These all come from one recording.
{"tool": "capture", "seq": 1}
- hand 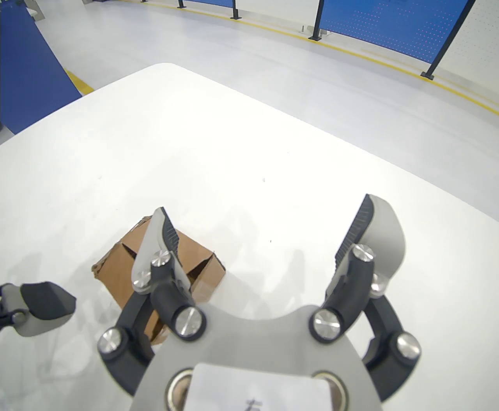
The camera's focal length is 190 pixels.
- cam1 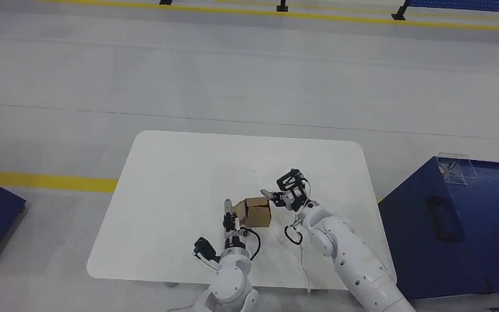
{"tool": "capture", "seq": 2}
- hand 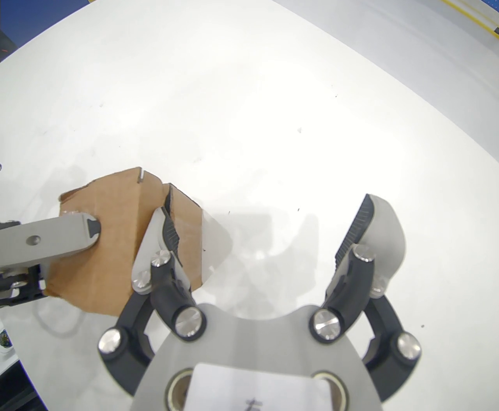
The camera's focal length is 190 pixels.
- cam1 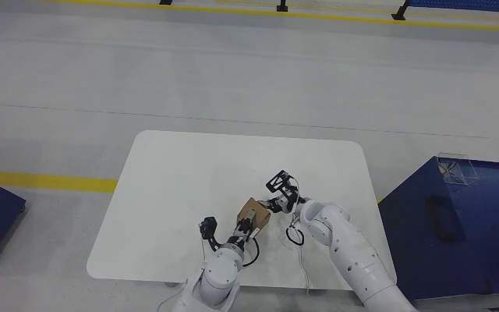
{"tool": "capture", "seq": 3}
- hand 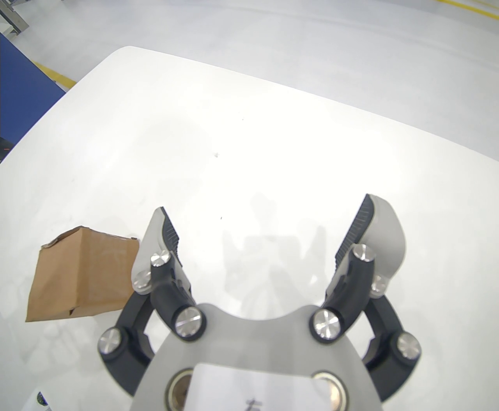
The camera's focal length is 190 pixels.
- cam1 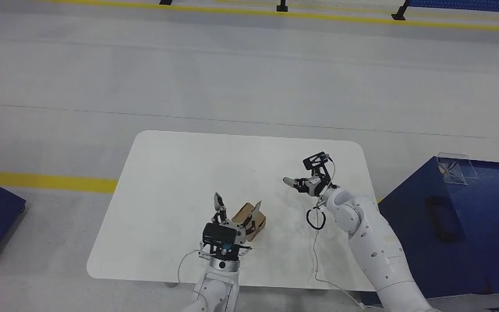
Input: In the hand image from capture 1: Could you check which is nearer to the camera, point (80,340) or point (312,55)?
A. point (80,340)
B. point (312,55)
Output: A
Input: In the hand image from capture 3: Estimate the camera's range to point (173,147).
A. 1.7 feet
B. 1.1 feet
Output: B
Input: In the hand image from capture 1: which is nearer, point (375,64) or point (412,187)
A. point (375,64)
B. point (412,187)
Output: B
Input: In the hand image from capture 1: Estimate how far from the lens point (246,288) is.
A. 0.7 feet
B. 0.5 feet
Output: A
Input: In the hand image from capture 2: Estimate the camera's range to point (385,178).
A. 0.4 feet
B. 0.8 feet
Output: B
